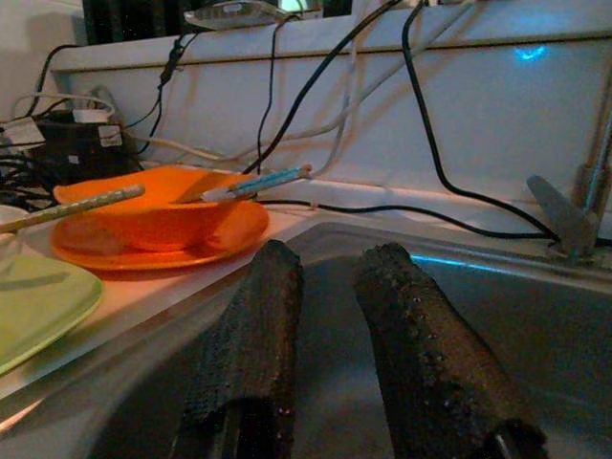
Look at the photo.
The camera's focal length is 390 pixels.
The distance from the camera to the spot at pixel x=257, y=82 minus the distance to the orange plate near x=143, y=255 comes out to 14.9 centimetres.
The spot at pixel x=497, y=125 lies at roughly 37.0 centimetres from the camera.
Measured point to point, the spot at pixel x=87, y=329 and the orange plate near x=143, y=255 are 11.3 centimetres apart.
Seen from the camera, the spot at pixel x=87, y=329 lies at a depth of 25.7 centimetres.
The z-distance from the camera to the spot at pixel x=49, y=67 is 73.8 centimetres.
The segment joining the spot at pixel x=257, y=82 and the spot at pixel x=564, y=39 has a length of 34.1 centimetres.
